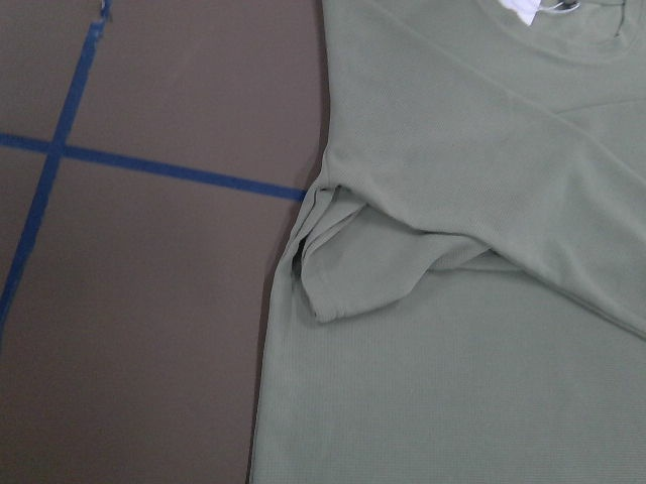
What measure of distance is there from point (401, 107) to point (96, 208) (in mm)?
252

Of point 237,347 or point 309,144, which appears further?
point 309,144

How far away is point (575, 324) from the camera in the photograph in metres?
0.380

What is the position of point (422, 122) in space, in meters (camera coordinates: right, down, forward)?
(0.084, -0.103, 0.397)

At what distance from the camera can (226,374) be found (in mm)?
316

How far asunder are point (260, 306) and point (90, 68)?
0.220 meters

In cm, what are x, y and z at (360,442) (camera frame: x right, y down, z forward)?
(2.6, 13.6, 32.2)

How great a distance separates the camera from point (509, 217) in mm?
387

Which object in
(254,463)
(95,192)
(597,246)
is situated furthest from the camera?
(597,246)

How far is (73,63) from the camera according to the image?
0.350 metres

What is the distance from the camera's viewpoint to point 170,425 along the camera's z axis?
0.301m

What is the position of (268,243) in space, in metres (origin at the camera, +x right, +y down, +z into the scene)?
(-0.040, -0.001, 0.345)

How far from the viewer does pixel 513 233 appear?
0.383m

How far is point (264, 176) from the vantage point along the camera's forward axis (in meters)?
0.357

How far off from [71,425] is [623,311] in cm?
42.1

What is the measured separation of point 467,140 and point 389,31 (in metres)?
0.121

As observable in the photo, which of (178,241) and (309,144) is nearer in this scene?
(178,241)

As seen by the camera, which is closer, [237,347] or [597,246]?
[237,347]

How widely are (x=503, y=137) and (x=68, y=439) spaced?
1.307 feet

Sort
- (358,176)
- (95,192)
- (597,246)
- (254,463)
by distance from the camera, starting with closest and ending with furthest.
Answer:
1. (254,463)
2. (95,192)
3. (358,176)
4. (597,246)

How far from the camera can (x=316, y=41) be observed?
0.399m

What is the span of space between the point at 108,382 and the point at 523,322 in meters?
0.305

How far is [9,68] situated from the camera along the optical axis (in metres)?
0.339
